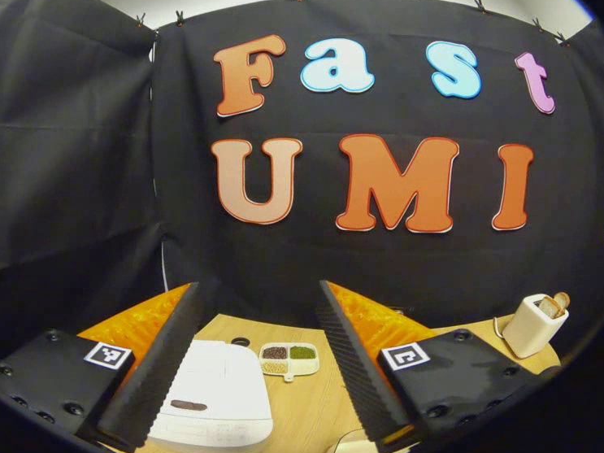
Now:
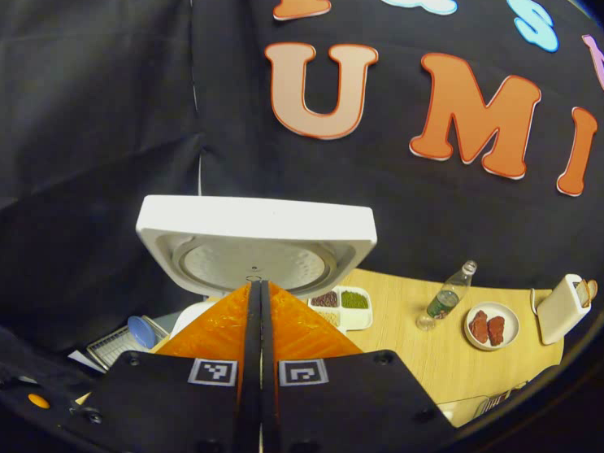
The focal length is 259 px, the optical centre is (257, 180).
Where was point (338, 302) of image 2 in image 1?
[287, 355]
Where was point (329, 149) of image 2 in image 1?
[269, 232]
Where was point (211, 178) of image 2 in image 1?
[173, 262]
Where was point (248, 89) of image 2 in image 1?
[199, 181]
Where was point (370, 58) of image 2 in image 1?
[295, 150]
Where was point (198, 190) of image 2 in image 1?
[162, 273]
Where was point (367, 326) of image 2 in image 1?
[314, 371]
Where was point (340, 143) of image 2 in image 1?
[278, 226]
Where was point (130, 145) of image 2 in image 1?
[100, 230]
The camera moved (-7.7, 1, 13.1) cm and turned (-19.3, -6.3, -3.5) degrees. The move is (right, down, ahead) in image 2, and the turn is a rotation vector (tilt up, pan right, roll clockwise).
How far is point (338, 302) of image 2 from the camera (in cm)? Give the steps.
In image 1: (287, 355)
Lens distortion: too large to triangulate
Estimated depth: about 54.7 cm
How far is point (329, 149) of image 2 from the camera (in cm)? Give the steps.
In image 1: (269, 232)
Lens distortion: too large to triangulate
Estimated depth: about 73.3 cm
